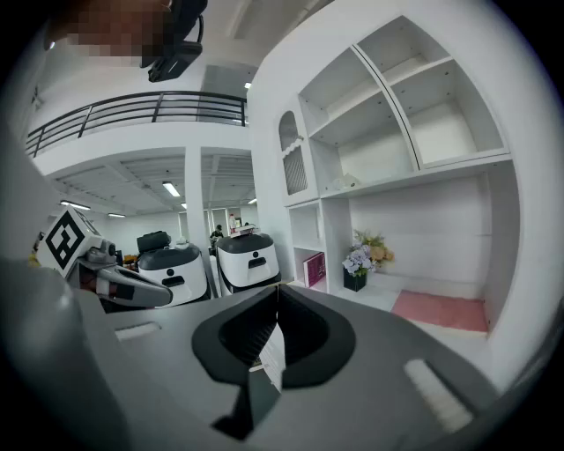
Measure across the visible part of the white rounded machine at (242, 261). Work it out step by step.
Real span ≈ 55.1 cm
Edge pixels: (217, 267), (275, 255)
Span in the image = √((275 − 217)² + (267 − 255)²) = 59 px
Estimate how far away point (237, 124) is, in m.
1.915
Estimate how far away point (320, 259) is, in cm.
81.5
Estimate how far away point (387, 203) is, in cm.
55.2
